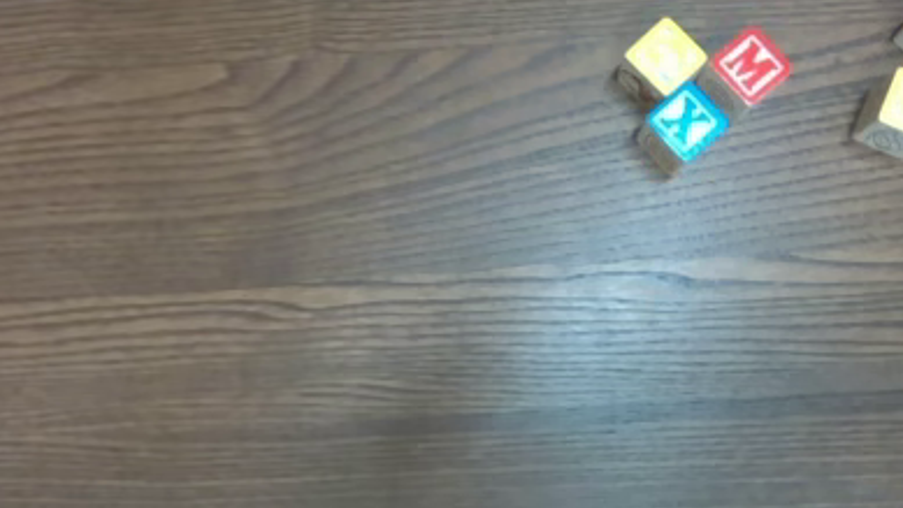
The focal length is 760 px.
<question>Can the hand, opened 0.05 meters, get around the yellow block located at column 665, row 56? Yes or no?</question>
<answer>yes</answer>
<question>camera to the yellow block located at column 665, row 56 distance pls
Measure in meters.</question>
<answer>approximately 0.367 meters</answer>
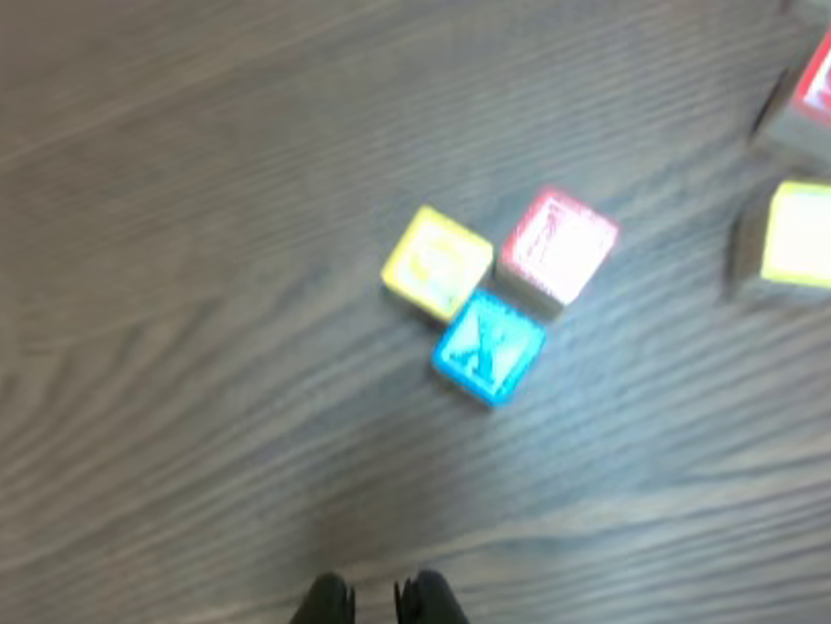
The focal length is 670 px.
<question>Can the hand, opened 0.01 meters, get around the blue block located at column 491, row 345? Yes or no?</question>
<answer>no</answer>
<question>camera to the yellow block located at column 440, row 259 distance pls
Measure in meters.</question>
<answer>approximately 0.231 meters</answer>
